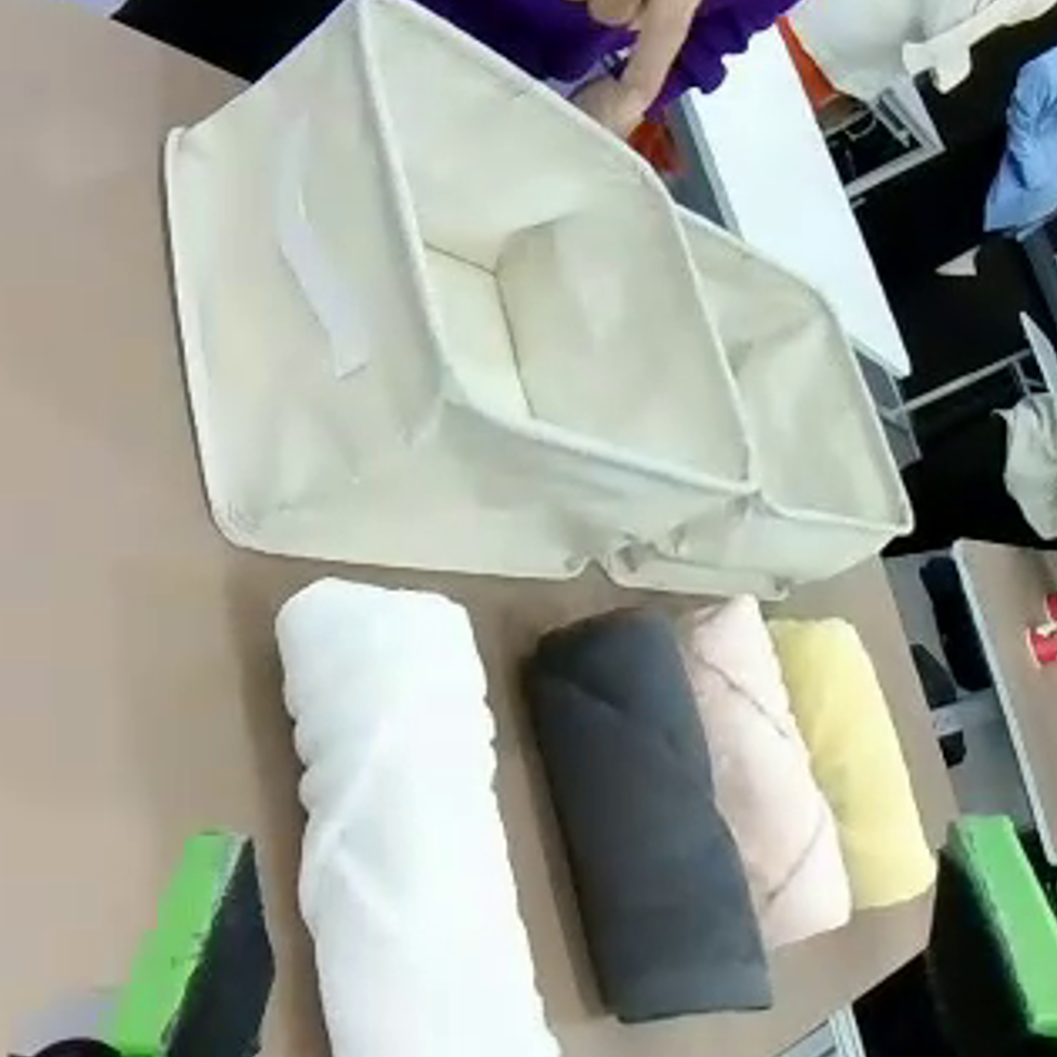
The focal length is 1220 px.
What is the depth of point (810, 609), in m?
1.023
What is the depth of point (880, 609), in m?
1.190
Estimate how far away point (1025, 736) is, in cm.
206.4
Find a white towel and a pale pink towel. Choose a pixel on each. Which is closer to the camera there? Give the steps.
White towel: pixel (441, 1038), depth ≈ 40.4 cm
Pale pink towel: pixel (770, 800), depth ≈ 70.9 cm
Depths: 40.4 < 70.9
Answer: white towel
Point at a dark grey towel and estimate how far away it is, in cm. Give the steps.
Location: (659, 877)
Edges: (588, 623), (693, 1011)
Apparent size = √((693 - 588)² + (1011 - 623)²) = 402 px
True size ≈ 20.3 cm
Distance from the camera = focal length × true size / apparent size = 1220 × 20.3 / 402 = 61.6 cm
